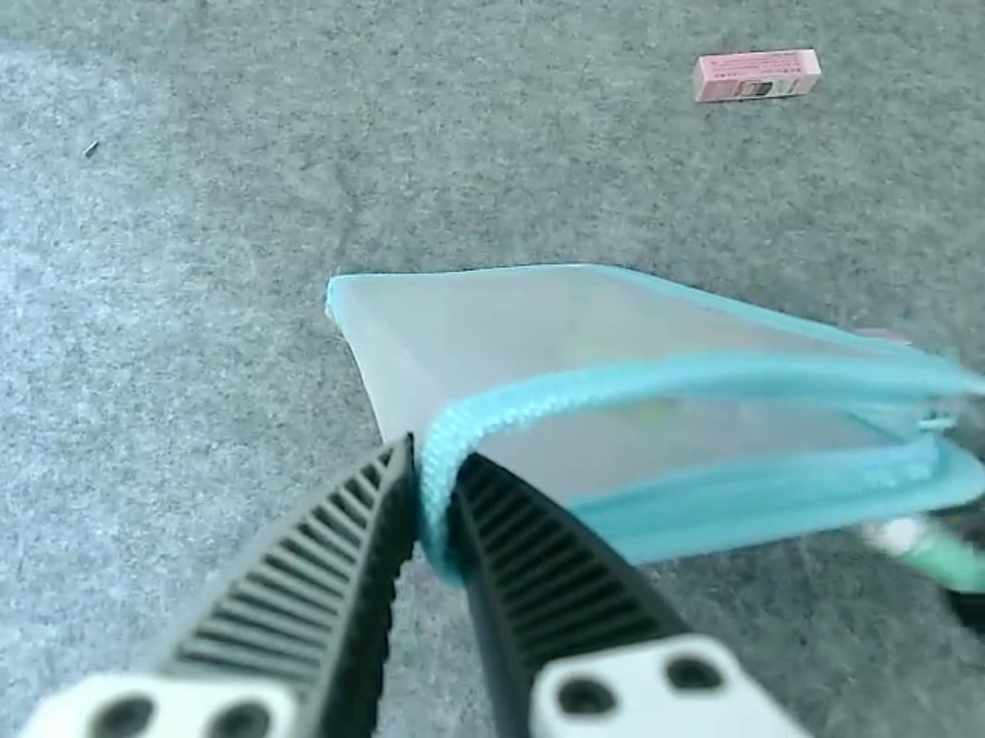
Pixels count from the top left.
To grasp the pink eraser @ (754, 76), the gripper must open about two centimetres.
Measured end to end, the pink eraser @ (754, 76) is approximately six centimetres.
From where the picture was taken, the pink eraser @ (754, 76) is about thirty-three centimetres away.
